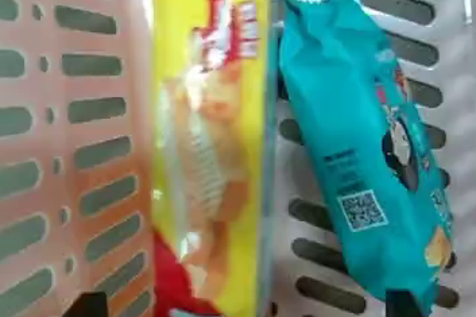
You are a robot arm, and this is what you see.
1. Work out which of the slim teal packet at <366, 140> and the long yellow packet at <204, 181> is closer to the camera. Answer in JSON.
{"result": "long yellow packet"}
2. What is the length of the slim teal packet at <366, 140> at its widest or tallest, whichever is longer? (Unit: cm) Answer in JSON.
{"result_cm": 12.2}
